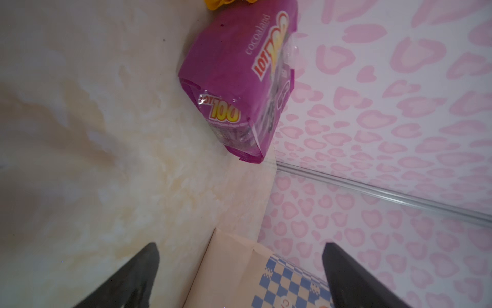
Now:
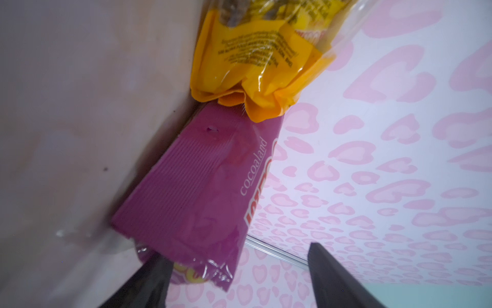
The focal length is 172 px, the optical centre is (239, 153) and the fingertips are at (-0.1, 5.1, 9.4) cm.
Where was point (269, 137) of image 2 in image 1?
[270, 11]
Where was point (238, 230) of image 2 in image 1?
[248, 78]
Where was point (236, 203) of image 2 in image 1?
[243, 59]
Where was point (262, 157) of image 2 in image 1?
[265, 27]
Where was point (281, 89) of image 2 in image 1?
out of view
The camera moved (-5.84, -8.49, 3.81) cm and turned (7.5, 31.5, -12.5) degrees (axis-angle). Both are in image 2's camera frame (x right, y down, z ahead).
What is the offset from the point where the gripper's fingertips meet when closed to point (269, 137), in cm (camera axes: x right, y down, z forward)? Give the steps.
In image 1: (270, 11)
Lens distortion: small, but non-square pixels can throw off triangulation
Estimated depth ≈ 12.4 cm
Right of the camera = (x - centre x) * depth / focal length = (269 - 239) * 12.4 / 172 = 2.2 cm
Down from the camera = (y - centre y) * depth / focal length = (137 - 153) * 12.4 / 172 = -1.2 cm
From the fingertips = (right, down, depth) - fingertips = (2.2, -1.2, 12.4) - (-0.1, 5.1, 9.4) = (2.3, -6.3, 3.0) cm
Between the fingers? no
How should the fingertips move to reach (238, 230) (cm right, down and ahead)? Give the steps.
In image 1: (248, 78)
Lens distortion: small, but non-square pixels can throw off triangulation
Estimated depth ≈ 9.3 cm
Right of the camera ≈ 0.0 cm
Down from the camera ≈ 3.9 cm
From the fingertips = (right, down, depth) - fingertips = (0.0, 3.9, 9.3) - (-0.1, 5.1, 9.4) = (0.1, -1.2, -0.1) cm
Between the fingers? maybe
